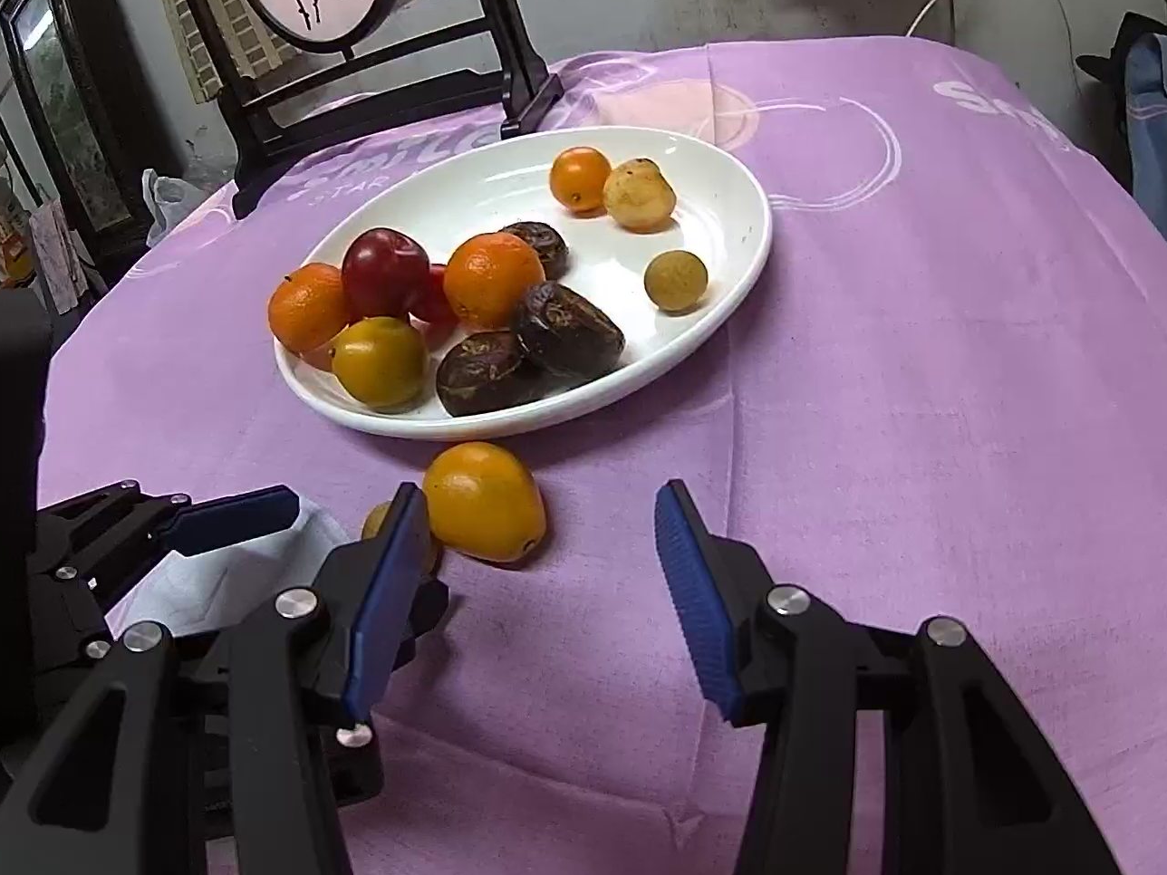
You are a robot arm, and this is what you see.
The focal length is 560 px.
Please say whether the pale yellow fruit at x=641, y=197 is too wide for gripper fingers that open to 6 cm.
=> Nope.
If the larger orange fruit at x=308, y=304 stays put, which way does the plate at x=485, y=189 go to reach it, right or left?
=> left
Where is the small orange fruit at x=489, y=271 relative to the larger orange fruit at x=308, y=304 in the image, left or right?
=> right
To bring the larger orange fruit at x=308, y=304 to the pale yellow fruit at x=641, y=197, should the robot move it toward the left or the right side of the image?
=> right
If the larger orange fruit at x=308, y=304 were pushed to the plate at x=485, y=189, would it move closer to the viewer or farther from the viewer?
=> farther
